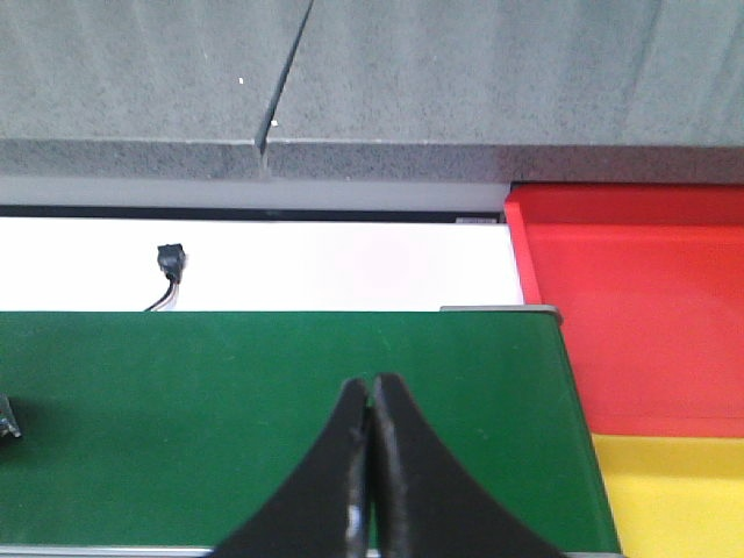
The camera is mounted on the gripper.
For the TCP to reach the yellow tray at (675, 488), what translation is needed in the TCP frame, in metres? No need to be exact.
0.19 meters to the right, 0.18 meters down, 0.19 meters forward
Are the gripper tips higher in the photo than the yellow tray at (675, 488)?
yes
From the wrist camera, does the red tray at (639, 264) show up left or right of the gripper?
right
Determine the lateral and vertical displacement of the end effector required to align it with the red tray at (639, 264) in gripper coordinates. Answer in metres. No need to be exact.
0.23 meters to the right, 0.10 meters down
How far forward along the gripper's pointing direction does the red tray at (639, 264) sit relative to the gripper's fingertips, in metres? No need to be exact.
around 0.37 meters
